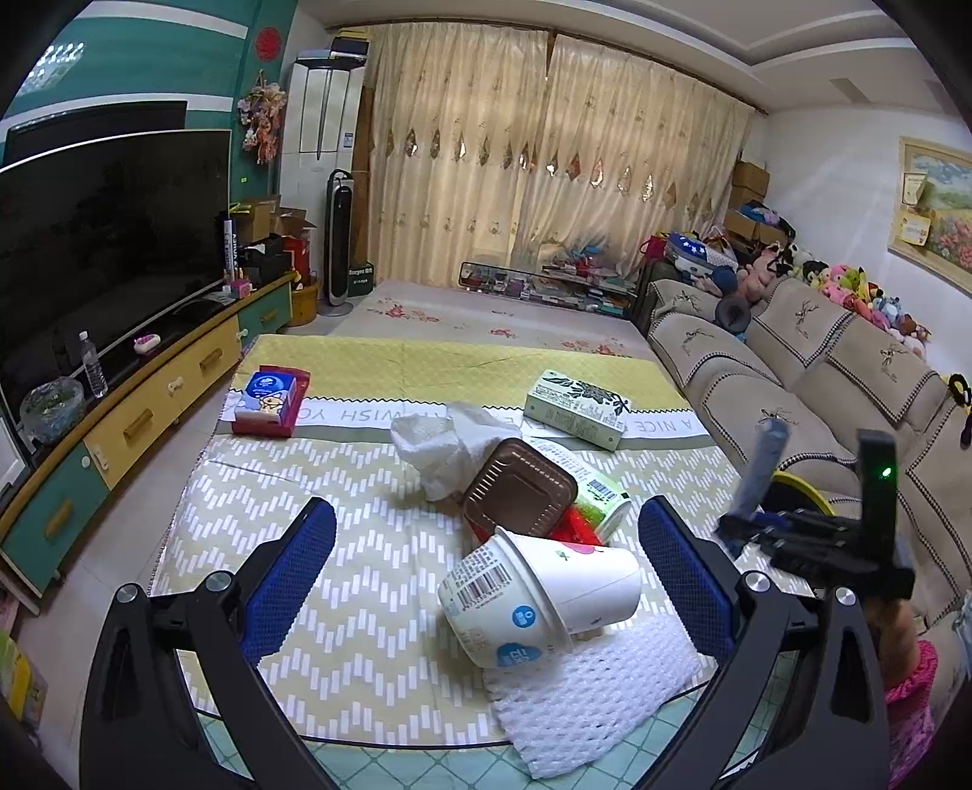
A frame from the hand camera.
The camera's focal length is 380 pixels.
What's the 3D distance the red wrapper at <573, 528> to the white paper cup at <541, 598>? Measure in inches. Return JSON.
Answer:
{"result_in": 3.8}
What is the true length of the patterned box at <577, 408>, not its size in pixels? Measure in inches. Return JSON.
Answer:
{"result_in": 4.8}
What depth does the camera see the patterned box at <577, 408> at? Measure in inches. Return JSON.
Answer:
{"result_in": 16.2}
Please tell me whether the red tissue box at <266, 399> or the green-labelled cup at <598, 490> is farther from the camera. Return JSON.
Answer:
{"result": "red tissue box"}
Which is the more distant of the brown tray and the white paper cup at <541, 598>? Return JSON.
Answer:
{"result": "brown tray"}
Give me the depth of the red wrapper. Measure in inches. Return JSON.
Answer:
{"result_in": 10.2}
